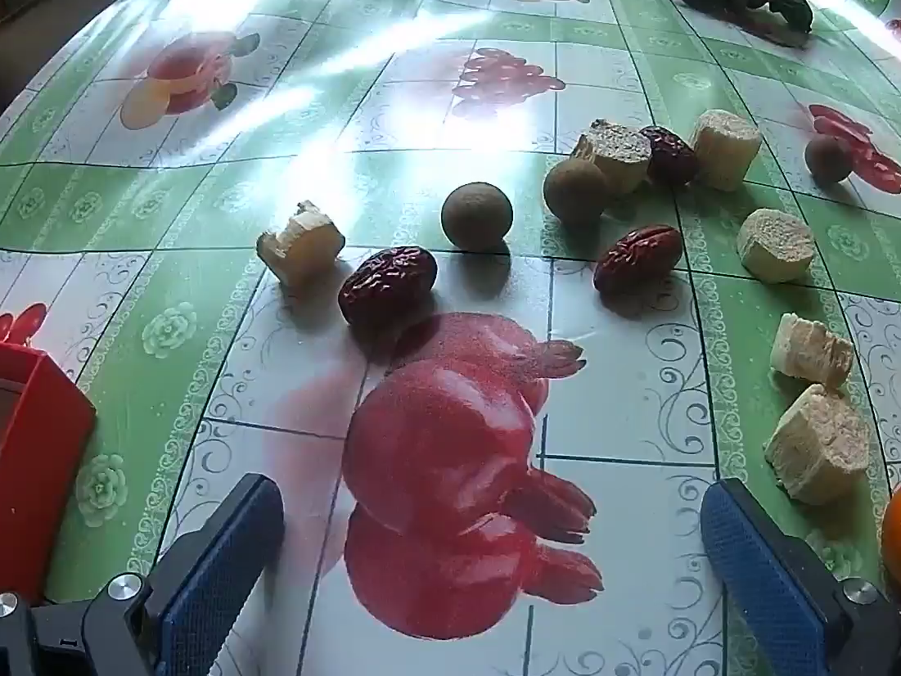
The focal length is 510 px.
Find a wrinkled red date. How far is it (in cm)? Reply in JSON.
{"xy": [645, 254], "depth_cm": 14.4}
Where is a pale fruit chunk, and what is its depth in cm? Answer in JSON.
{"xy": [817, 450], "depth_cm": 10.3}
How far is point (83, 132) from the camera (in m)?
0.203
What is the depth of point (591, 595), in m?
0.101
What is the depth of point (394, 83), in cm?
23.4
